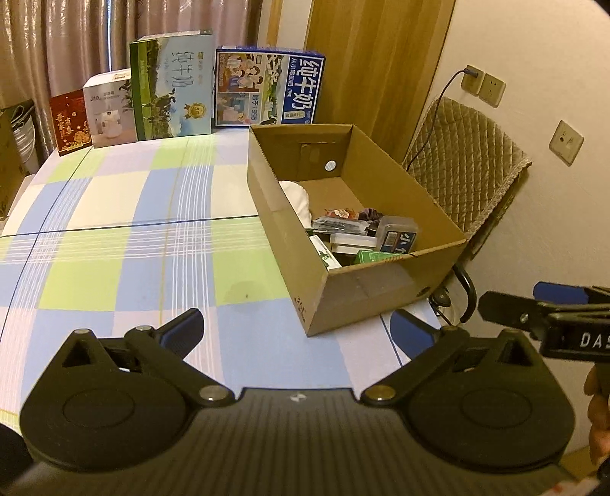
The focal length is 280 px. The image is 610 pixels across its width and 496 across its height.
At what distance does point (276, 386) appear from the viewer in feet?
0.97

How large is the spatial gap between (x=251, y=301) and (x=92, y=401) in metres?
0.33

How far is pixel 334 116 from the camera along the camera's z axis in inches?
34.25

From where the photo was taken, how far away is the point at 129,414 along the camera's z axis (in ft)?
0.15

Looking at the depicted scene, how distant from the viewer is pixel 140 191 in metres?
0.50

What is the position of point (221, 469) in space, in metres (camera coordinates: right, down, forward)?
(-0.014, 0.040, 0.037)

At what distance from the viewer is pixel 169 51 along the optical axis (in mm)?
489

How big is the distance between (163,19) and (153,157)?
1102mm

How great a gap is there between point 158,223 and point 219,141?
0.31m

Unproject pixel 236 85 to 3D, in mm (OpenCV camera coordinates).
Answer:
(-158, -400, 639)

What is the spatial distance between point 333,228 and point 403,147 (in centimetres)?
79.7

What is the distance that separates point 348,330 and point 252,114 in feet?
1.99

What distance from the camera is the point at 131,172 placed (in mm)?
536

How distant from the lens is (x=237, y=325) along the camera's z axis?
344 millimetres

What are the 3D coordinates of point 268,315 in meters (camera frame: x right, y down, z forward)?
(-0.039, 0.096, 0.363)

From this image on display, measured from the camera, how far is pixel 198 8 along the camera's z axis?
101.2cm

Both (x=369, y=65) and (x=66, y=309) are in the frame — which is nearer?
(x=66, y=309)

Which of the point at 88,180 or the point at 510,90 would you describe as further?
the point at 510,90

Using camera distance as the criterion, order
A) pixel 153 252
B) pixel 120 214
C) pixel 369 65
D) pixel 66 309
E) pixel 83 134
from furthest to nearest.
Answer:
1. pixel 369 65
2. pixel 83 134
3. pixel 120 214
4. pixel 153 252
5. pixel 66 309

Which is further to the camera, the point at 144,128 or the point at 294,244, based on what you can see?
the point at 144,128

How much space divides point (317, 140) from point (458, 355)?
0.50 m

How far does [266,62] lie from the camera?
1.997ft

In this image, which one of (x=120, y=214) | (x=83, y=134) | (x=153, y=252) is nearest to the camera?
(x=153, y=252)
